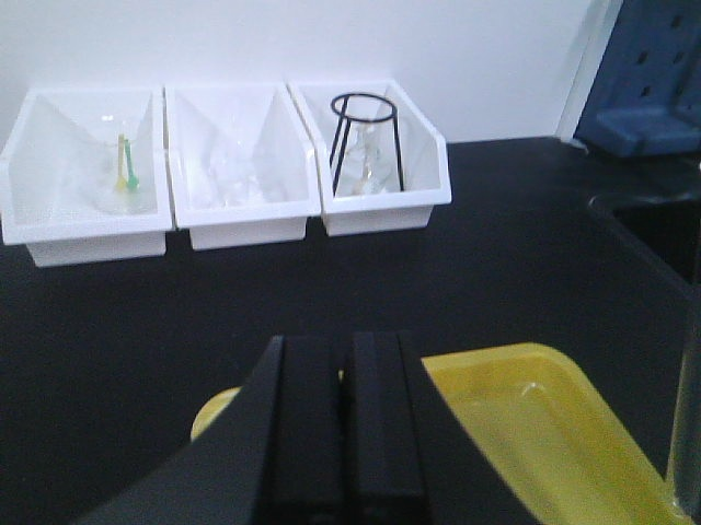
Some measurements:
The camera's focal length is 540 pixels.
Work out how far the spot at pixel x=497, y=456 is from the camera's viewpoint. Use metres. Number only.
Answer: 0.439
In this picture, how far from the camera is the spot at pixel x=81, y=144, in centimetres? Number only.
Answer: 68.4
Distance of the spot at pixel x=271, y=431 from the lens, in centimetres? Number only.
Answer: 8.1
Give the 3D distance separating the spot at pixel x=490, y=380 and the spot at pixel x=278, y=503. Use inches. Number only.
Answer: 17.4
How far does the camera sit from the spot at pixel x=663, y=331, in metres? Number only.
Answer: 0.569
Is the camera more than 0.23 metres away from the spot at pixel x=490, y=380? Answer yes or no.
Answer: Yes
